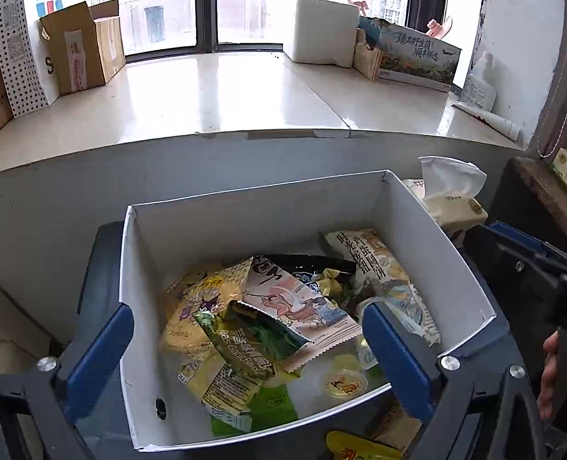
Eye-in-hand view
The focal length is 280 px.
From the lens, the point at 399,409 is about 21.9 cm away.
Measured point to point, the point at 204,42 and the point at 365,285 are 76.5 cm apart.
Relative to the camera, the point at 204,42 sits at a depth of 64.7 cm.
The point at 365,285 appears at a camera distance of 28.4 cm.
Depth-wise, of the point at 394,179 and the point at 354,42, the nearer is the point at 394,179.
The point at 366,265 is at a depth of 29.3 cm.
